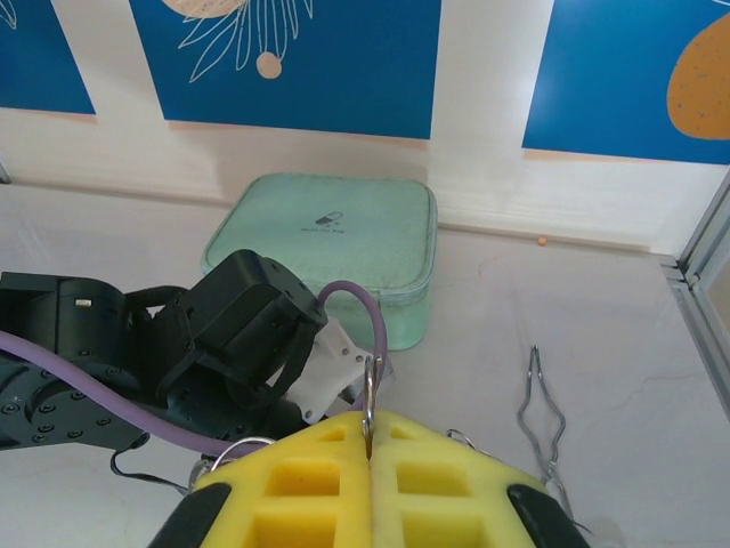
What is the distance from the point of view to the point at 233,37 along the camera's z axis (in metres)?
0.60

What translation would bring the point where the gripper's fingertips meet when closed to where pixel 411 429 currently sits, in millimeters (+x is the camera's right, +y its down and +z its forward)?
(7, -5, -12)

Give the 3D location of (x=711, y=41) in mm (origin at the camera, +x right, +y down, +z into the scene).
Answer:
(381, -254, 487)

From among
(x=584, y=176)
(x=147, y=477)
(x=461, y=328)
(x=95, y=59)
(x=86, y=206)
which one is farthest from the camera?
(x=86, y=206)

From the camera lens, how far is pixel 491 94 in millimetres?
571

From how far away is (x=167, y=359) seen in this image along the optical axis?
0.24m

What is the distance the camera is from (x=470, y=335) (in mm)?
519

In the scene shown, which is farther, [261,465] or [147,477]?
[147,477]

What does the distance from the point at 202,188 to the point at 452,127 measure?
43.2 cm

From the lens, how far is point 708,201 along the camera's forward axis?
0.59 meters

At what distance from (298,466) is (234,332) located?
18.3 centimetres

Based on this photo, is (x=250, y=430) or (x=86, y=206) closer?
(x=250, y=430)

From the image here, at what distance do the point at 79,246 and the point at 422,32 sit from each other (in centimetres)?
56.9

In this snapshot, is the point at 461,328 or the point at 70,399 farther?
the point at 461,328

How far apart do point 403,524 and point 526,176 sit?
0.64 m

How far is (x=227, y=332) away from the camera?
0.24m

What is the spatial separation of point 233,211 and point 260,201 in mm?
37

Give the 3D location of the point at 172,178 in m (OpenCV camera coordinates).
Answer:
(-0.328, -0.164, 0.770)

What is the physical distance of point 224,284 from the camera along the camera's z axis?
0.815 feet

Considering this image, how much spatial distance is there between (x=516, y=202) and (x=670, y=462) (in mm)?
382

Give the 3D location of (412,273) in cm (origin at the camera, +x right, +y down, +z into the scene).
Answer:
(5.1, -0.1, 46.5)

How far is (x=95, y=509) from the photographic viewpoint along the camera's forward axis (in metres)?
0.38

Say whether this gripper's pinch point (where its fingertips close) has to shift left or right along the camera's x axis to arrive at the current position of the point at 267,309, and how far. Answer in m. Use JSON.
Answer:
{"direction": "left", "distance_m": 0.054}

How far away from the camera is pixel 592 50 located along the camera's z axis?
0.52 m

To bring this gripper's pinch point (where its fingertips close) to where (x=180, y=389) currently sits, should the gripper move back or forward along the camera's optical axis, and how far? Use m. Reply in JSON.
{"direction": "forward", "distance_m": 0.145}

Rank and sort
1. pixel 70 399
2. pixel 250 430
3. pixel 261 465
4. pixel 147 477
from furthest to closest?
pixel 147 477 > pixel 250 430 > pixel 70 399 > pixel 261 465

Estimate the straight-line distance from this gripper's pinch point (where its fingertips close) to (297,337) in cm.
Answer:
17.2
